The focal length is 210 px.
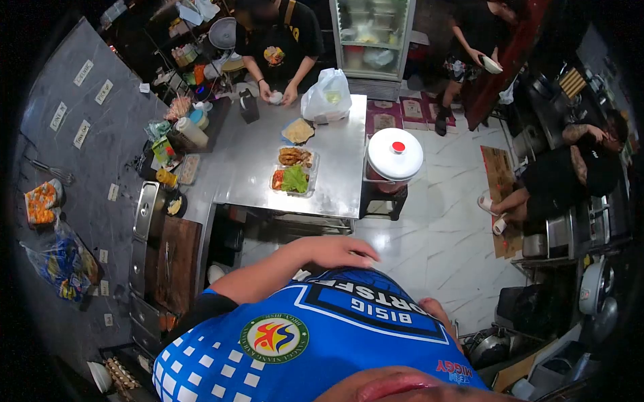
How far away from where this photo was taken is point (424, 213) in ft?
5.131

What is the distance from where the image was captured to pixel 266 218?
1555 mm

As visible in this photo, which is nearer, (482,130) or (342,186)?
(342,186)

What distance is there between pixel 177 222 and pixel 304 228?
39.34 inches

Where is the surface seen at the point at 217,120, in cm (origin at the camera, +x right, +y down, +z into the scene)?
(-62.7, -47.8, 105.4)

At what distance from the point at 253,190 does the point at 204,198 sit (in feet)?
0.951

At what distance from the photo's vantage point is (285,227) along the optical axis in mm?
1642

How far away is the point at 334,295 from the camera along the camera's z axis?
0.913ft

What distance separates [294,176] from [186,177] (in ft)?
2.156

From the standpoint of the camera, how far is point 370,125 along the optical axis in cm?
184.5

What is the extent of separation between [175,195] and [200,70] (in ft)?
6.105

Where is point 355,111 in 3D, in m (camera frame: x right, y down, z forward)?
(0.164, -0.439, 0.946)

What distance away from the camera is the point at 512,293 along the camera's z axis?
3.853 ft

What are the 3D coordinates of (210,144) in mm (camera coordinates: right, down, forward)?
(-616, -308, 991)

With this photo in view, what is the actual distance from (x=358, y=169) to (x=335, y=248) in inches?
20.26

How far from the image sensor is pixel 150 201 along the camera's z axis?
2.624 ft

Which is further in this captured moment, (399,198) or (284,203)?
(399,198)

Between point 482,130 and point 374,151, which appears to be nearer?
point 374,151

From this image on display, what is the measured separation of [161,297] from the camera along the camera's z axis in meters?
0.729

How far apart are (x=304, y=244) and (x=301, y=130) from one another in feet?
2.170

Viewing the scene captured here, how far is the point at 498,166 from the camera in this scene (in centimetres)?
153.8
